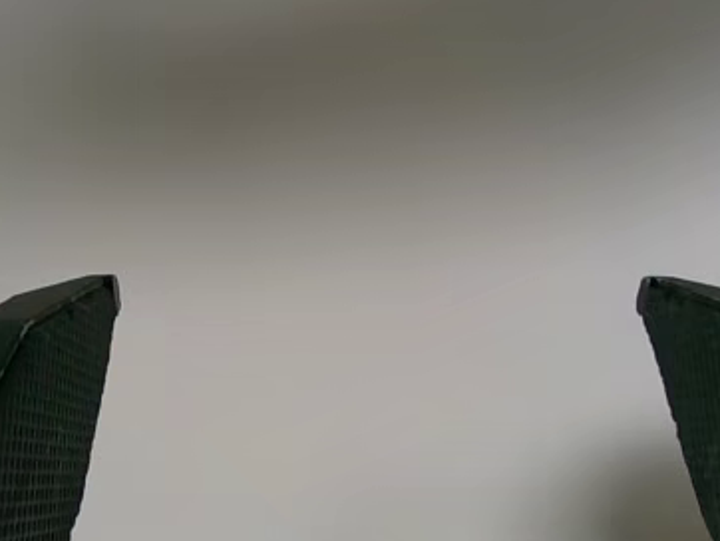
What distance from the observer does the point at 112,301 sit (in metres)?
0.100

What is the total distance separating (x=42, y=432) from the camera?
0.243 ft

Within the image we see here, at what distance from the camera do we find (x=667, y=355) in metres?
0.102

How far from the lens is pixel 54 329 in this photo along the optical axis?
7.7 centimetres

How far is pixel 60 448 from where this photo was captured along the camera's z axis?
8.0cm

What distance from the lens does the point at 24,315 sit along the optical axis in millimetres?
74

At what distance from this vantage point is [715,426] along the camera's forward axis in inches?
3.51

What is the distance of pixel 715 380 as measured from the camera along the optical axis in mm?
89

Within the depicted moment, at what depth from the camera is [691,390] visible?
9.5cm
